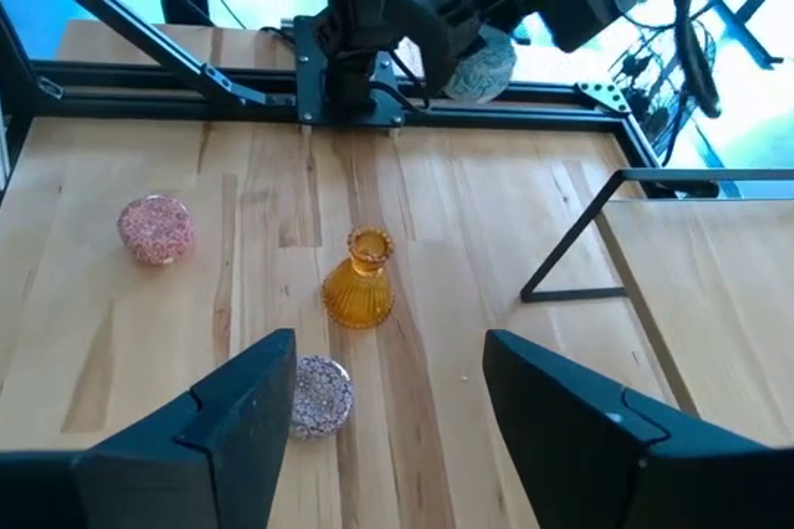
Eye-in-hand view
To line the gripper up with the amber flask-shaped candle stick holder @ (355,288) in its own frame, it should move 1.0 cm to the left and 11.4 cm down.
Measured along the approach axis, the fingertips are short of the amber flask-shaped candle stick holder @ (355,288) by 29.5 cm.
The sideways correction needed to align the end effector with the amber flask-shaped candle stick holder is 1.0 cm to the left.
